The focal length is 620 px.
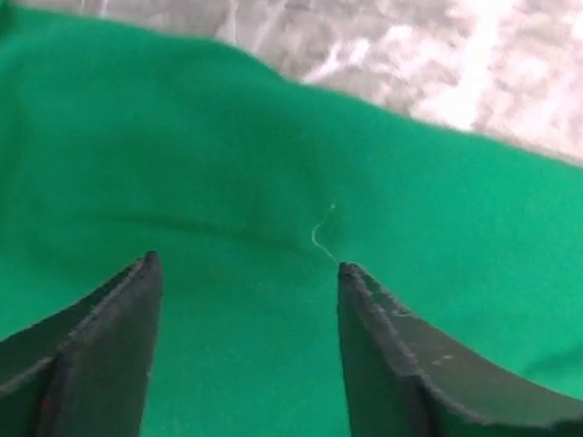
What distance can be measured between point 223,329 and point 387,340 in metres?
0.111

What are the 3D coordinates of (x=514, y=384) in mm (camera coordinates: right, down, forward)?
(29, 21, 80)

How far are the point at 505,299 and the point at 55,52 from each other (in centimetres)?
18.3

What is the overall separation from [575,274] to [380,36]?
0.133 metres

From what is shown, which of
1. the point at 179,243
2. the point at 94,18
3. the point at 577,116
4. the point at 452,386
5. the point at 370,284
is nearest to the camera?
the point at 452,386

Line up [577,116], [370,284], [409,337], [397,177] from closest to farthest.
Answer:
[409,337], [370,284], [397,177], [577,116]

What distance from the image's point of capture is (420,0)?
18.9cm

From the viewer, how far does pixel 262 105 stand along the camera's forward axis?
17.9 cm

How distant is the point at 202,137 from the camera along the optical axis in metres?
0.175

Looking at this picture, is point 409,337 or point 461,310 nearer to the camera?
point 409,337

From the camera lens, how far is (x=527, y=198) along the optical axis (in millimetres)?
231

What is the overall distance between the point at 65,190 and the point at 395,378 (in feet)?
0.369

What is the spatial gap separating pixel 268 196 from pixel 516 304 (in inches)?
4.54

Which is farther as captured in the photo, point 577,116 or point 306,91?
point 577,116

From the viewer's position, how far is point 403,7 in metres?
0.188

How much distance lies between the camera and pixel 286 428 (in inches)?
8.58

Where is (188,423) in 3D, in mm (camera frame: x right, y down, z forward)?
(-35, 69, 207)

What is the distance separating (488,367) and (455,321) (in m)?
0.152

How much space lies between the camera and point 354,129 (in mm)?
194

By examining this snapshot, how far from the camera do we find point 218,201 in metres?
0.182

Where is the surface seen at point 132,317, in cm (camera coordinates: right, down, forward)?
(-3.1, 1.9, 11.9)

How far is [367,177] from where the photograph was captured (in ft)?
0.666

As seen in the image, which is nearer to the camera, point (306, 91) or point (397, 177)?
point (306, 91)
